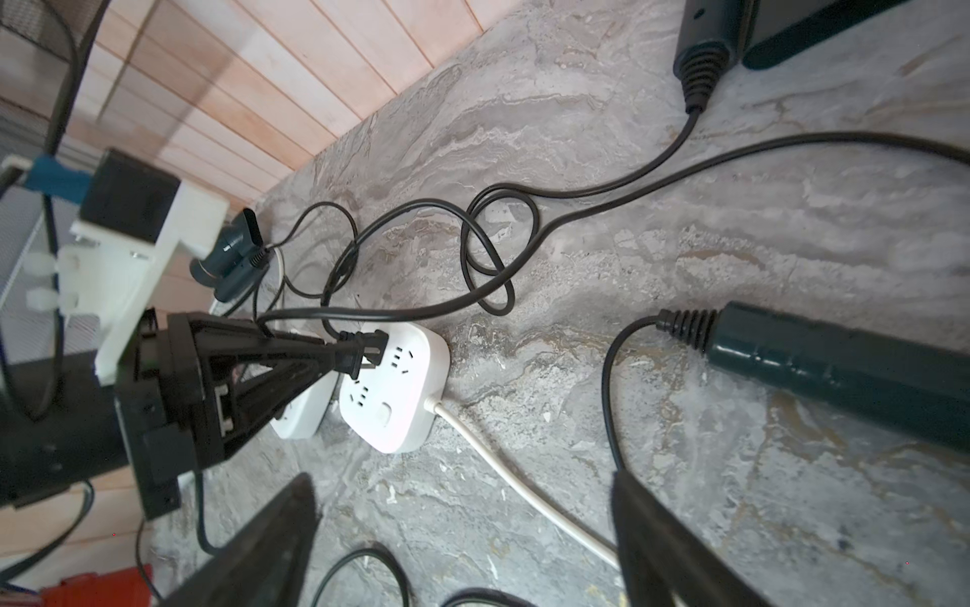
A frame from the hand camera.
[request] What left/right and up/down correction puts the black plug at (705,57) dead ahead of the jaws? (Unit: meters)
[reply] Right by 0.141 meters, up by 0.118 meters.
[request] How far is the black plug at (705,57) in front of your fingers, counting only the gripper's forward direction? (Unit: meters)
[reply] Roughly 0.178 meters.
